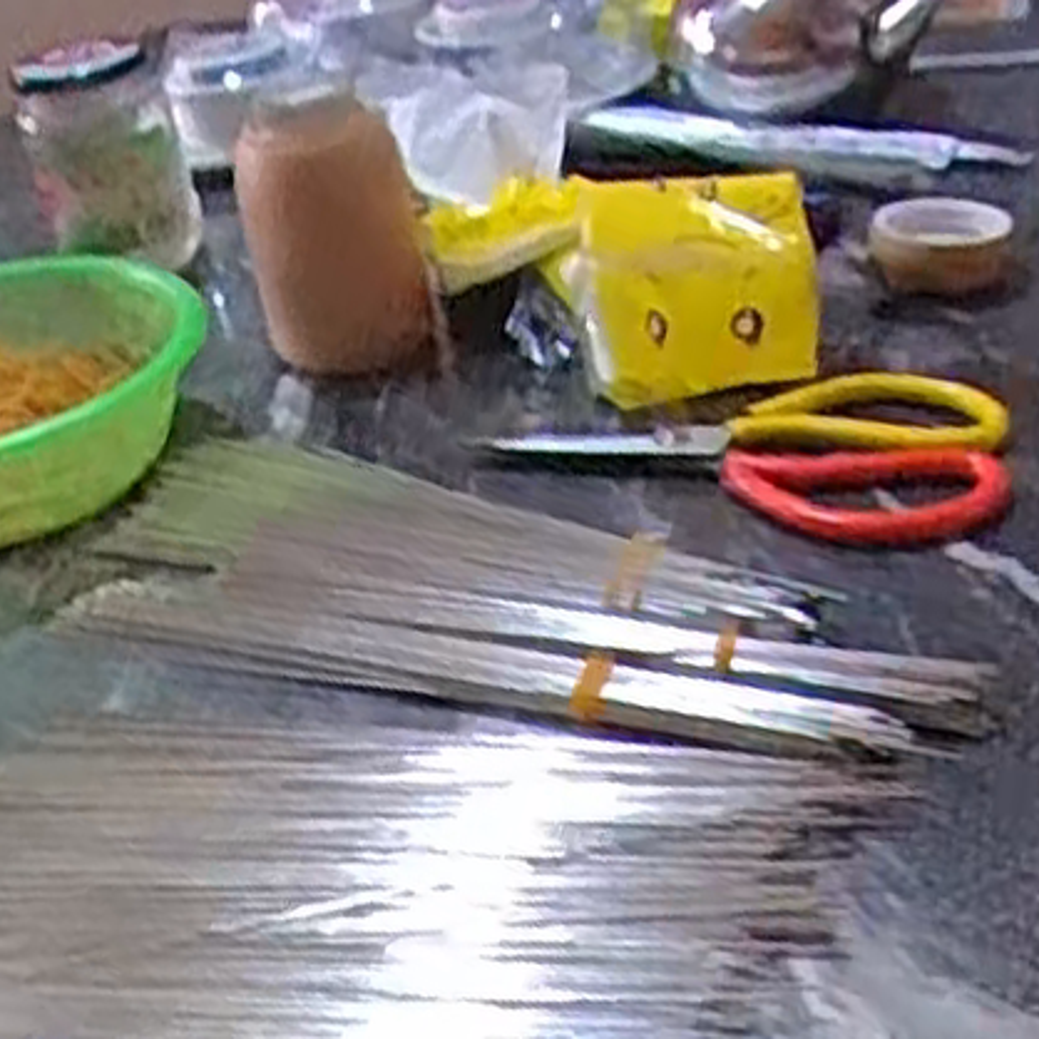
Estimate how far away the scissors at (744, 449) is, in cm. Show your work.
Opposite edges: (478, 445), (1004, 445)
Actual size across the line of sight ≈ 20.9 cm
Apparent size = 1004 - 478 = 526 px
Focal length ≈ 1580 px
Depth = focal length × actual size / apparent size = 1580 × 20.9 / 526 = 62.8 cm
